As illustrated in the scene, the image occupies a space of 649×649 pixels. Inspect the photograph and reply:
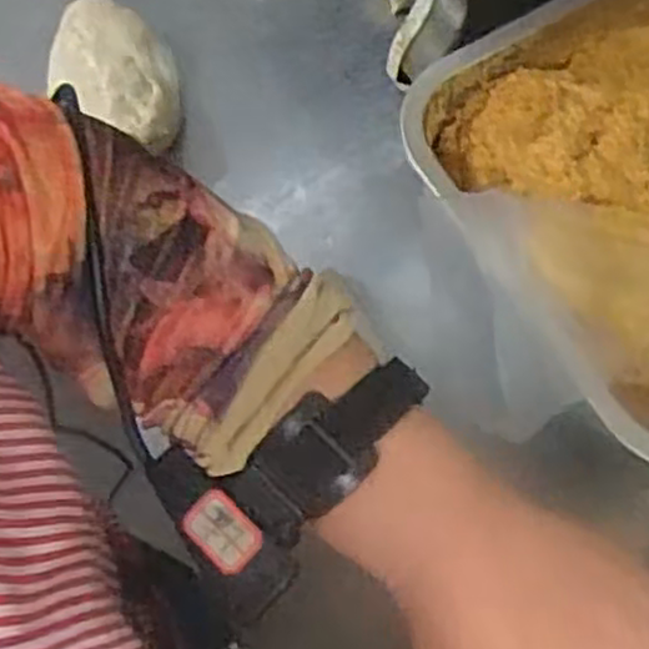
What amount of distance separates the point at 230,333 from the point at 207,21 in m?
0.452

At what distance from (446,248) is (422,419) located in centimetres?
28.5

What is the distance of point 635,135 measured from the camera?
504 mm

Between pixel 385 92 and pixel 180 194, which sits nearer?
pixel 180 194

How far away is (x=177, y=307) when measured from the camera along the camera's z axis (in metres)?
0.327

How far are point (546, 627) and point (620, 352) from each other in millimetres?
182

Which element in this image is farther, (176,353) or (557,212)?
(557,212)

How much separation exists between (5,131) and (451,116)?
28.8cm

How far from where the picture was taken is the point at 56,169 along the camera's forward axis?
0.321 meters

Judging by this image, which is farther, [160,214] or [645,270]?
[645,270]

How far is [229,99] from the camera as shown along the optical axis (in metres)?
0.701

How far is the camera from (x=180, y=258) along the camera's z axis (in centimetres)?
33.1

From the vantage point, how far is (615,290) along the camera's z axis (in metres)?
0.451

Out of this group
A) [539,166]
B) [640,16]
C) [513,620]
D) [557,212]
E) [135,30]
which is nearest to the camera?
[513,620]

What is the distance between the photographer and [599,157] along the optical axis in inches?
19.55

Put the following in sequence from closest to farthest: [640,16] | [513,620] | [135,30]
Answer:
1. [513,620]
2. [640,16]
3. [135,30]

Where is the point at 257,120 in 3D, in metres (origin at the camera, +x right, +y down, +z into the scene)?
(-0.053, -0.161, 0.690)

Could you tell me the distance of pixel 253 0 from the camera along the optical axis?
0.681 meters

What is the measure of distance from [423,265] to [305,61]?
0.190m

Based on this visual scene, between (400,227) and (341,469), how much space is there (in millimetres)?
327

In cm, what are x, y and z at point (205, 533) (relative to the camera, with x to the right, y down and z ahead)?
(-4.4, 7.8, 34.4)

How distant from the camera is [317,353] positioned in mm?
334

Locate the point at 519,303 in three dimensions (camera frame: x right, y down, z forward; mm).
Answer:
(93, -10, 421)
